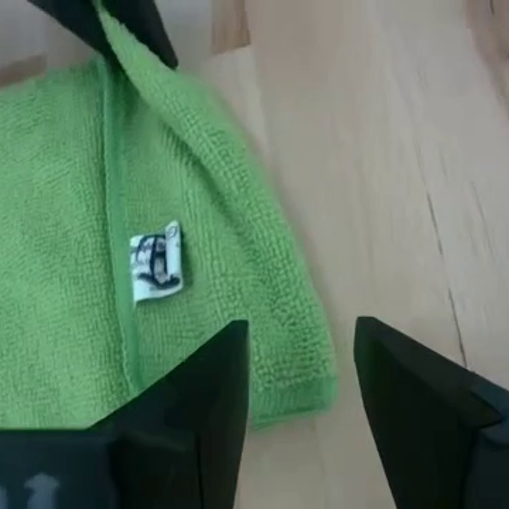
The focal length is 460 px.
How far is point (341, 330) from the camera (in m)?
0.148
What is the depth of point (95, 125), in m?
0.178
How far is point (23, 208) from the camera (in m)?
0.179
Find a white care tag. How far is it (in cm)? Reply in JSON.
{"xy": [157, 276], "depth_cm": 15.1}
